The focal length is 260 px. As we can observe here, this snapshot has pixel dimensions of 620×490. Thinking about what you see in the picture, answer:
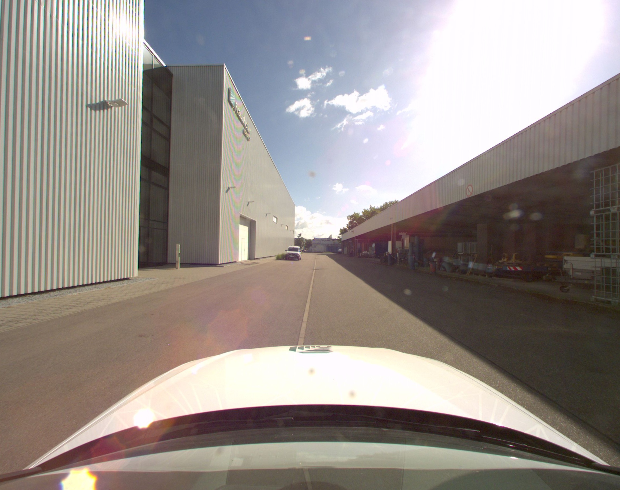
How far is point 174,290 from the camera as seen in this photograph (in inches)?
323

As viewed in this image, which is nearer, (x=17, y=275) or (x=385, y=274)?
(x=17, y=275)

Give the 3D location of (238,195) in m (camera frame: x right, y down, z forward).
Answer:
(-6.31, -4.22, 22.66)

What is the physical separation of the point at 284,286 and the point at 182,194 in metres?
12.9

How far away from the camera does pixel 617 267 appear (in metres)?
6.54

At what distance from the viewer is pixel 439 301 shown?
7.31 metres

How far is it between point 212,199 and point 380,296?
14.8 metres

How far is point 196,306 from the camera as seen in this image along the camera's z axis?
6320mm

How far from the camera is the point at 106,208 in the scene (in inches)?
336

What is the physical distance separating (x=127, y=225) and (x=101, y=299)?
12.7ft

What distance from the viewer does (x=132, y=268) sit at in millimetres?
9796

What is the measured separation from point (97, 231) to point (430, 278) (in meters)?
13.7

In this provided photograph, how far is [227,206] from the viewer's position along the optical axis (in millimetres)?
20027

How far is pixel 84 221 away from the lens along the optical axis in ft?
25.4

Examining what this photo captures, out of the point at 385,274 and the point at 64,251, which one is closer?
the point at 64,251

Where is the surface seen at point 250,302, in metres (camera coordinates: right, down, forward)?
(-1.65, 1.56, 7.10)

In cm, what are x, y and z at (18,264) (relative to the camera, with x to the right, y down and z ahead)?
(-687, 46, 601)

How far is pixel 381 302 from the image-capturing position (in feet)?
23.7

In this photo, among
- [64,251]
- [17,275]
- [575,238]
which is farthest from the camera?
[575,238]

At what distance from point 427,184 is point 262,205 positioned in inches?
806

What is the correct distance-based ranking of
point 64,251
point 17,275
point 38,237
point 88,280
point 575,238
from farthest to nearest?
1. point 575,238
2. point 88,280
3. point 64,251
4. point 38,237
5. point 17,275

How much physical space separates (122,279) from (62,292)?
8.27 ft

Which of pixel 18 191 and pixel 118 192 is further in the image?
pixel 118 192
